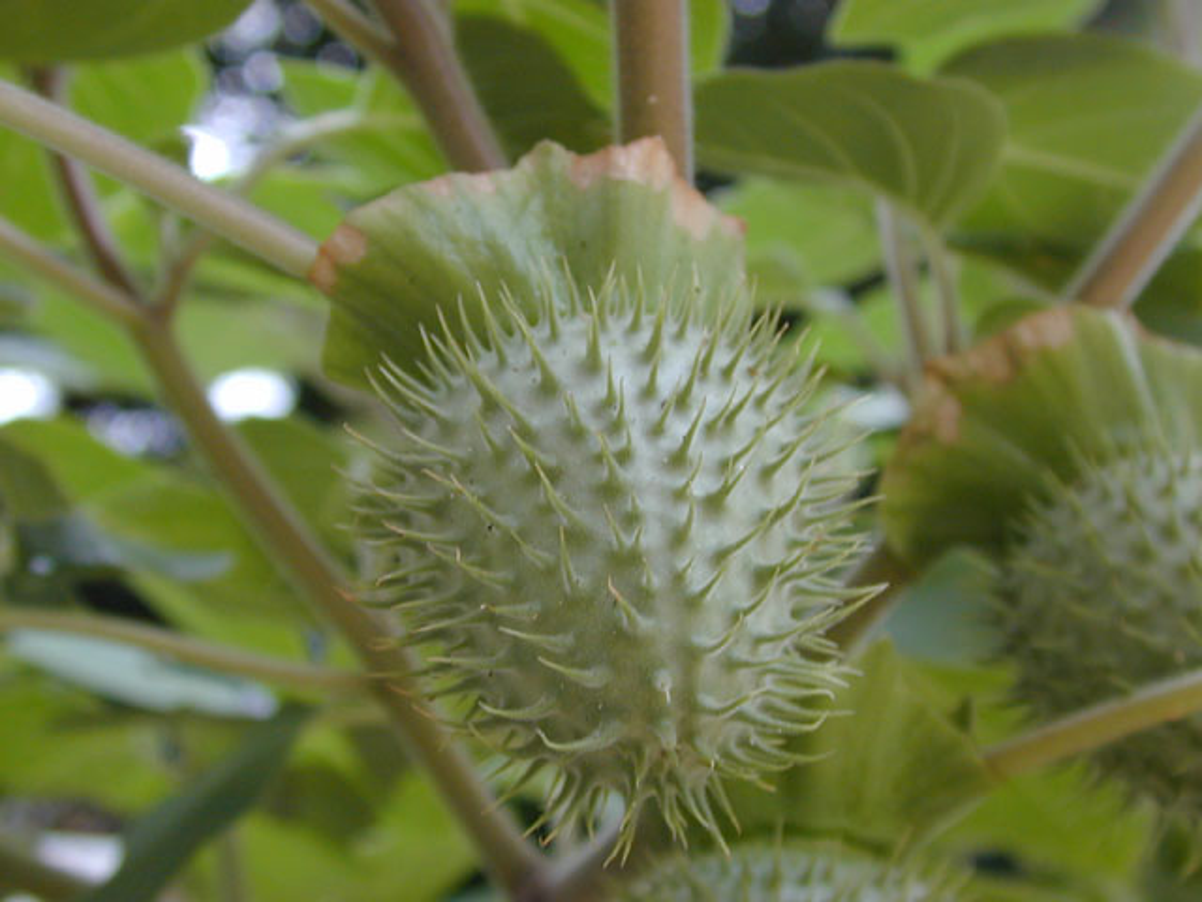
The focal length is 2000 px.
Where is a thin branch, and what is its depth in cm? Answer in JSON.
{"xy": [340, 611], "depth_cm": 18.6}
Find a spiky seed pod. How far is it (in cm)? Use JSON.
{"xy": [620, 544], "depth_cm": 13.3}
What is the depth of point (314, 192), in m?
0.247
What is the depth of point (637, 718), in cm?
13.3
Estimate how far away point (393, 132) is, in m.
0.212
